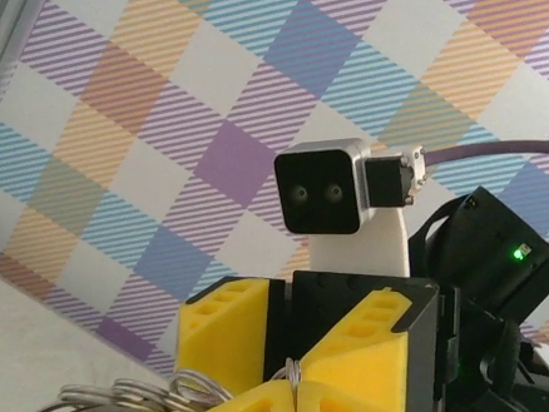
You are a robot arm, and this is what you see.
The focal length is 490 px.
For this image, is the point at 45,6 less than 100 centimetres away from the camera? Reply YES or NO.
YES
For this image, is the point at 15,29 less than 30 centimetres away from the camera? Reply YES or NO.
NO
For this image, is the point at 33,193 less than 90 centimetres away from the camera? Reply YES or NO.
YES
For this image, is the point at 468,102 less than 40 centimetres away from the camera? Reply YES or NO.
NO
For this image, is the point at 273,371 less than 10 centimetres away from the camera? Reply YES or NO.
NO
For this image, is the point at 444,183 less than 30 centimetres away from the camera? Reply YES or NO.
NO
